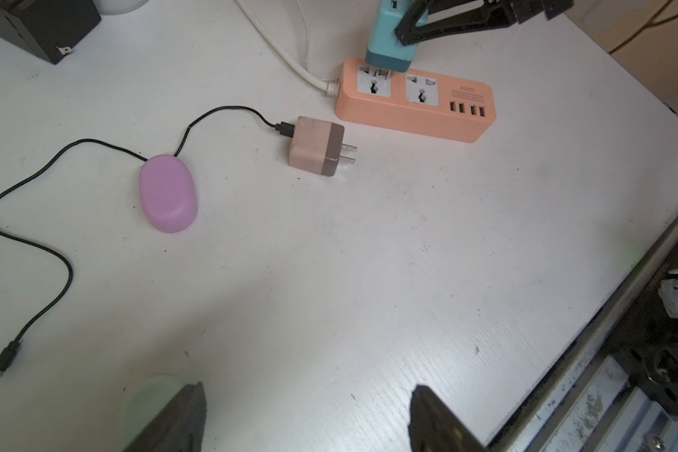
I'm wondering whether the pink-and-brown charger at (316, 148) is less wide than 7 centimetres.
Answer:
Yes
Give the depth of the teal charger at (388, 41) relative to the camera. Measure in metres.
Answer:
0.26 metres, roughly.
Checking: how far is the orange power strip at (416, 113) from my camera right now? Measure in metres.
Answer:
0.28 metres from the camera.
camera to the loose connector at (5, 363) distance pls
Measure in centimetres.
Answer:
Maybe 20 centimetres.
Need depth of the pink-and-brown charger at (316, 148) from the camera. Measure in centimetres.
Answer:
Roughly 26 centimetres from the viewpoint.
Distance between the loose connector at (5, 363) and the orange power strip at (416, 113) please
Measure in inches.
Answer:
15 inches or so.
